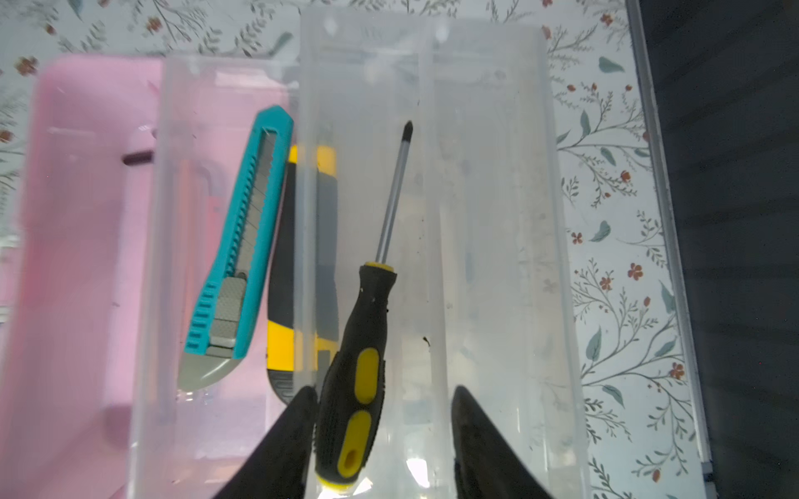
Prompt: From the camera's view, which way, left or right, would the teal cutter @ (241, 233) need to slide to meet the gripper?
Options: left | right
Response: right

Prompt: Swinging the camera to the left, is the teal cutter @ (241, 233) lost from view later or earlier than the middle of the current shot?
Options: earlier | later
Response: later

